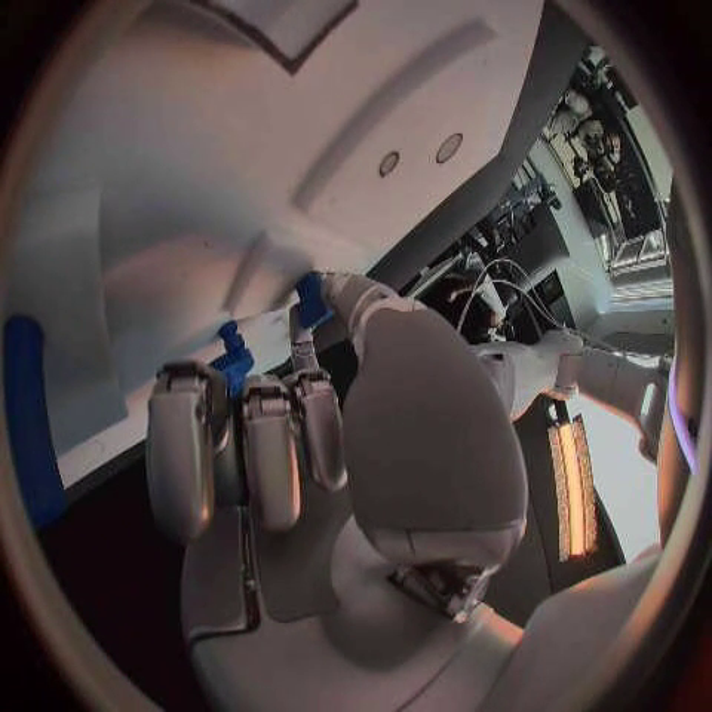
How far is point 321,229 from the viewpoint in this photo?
10.4 centimetres

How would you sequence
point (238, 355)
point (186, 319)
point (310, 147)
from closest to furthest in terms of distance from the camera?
point (310, 147), point (186, 319), point (238, 355)

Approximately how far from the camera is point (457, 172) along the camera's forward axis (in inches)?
5.16

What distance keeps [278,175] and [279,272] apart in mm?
50

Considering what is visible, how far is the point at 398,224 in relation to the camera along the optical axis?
0.16m

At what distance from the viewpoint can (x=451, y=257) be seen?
4.413ft

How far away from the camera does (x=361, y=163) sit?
0.241ft

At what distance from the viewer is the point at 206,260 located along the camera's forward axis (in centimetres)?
6.9

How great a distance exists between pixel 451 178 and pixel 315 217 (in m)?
0.13

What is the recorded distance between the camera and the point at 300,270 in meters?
0.12

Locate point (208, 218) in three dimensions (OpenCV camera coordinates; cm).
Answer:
(-5.1, -3.9, 5.5)

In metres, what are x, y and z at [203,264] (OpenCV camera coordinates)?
(-0.063, -0.031, 0.070)

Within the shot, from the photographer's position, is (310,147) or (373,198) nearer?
(310,147)

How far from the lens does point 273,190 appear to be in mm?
66

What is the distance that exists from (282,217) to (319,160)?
0.03 metres

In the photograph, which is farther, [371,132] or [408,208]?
[408,208]

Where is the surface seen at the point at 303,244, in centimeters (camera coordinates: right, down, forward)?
(-2.6, -5.0, 10.4)

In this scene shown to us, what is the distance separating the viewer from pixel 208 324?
0.10 meters

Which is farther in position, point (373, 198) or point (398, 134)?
point (373, 198)

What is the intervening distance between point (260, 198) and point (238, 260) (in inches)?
1.17

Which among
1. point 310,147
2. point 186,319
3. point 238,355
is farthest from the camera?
point 238,355

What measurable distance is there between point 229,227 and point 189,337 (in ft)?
0.22
